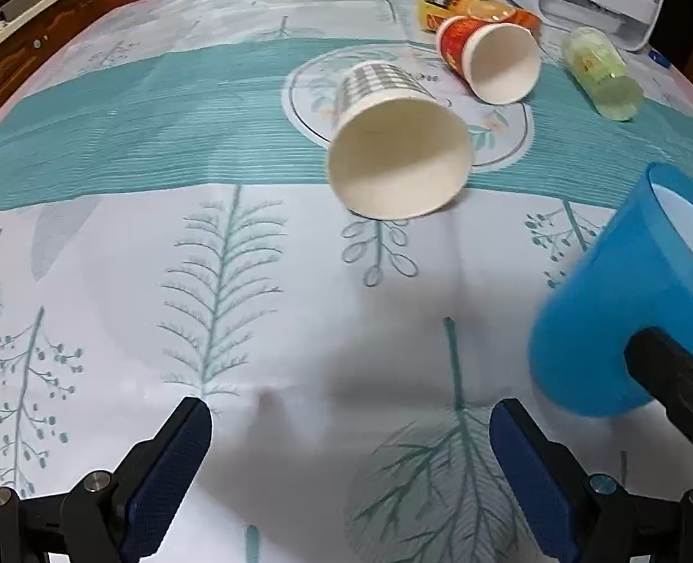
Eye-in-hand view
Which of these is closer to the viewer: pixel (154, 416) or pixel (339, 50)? Pixel (154, 416) is closer.
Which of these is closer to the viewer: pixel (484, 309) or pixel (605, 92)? Pixel (484, 309) is closer.
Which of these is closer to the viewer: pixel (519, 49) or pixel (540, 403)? Pixel (540, 403) is closer.
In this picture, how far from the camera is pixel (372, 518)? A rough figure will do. About 129 millimetres from the camera.
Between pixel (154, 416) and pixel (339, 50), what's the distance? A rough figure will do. roughly 338 millimetres
